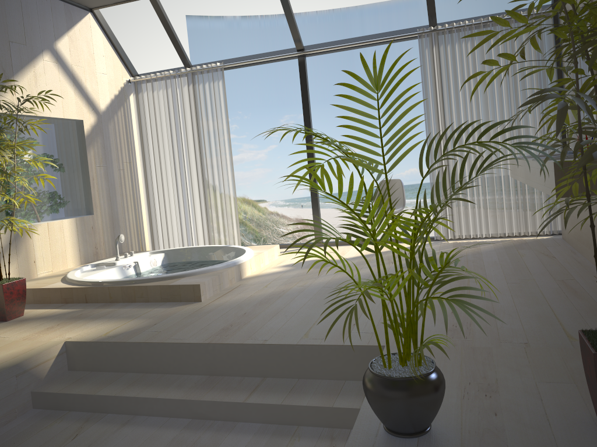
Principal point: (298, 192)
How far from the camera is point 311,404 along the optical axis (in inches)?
88.7

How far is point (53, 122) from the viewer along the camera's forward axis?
491cm

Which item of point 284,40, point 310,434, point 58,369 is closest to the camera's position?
point 310,434

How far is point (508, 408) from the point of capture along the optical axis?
1713 millimetres

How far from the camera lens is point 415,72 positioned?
1508 centimetres

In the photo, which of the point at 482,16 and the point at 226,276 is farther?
the point at 482,16

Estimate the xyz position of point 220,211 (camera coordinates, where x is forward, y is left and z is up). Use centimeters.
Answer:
(582, 88, -21)

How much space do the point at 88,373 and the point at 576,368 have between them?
244 cm

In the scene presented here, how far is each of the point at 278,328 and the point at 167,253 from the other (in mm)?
2804

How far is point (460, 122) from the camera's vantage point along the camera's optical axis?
16.2 ft

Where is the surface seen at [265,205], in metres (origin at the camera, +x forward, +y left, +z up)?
(15.57, 0.99, -0.38)

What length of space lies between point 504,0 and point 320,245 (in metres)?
11.6

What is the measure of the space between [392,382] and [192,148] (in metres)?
4.70

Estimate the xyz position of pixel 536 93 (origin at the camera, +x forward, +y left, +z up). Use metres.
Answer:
(1.27, -0.58, 0.24)

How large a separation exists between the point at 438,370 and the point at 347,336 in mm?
1009

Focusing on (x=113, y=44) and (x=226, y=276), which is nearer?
(x=226, y=276)

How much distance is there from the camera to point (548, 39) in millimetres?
4695

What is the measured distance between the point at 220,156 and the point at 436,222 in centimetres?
419

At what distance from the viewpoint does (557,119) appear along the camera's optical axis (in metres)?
1.19

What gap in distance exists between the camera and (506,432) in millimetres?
1570

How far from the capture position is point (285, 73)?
51.0 feet

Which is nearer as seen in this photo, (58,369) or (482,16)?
(58,369)

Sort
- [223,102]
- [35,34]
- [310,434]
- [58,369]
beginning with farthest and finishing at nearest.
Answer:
1. [223,102]
2. [35,34]
3. [58,369]
4. [310,434]
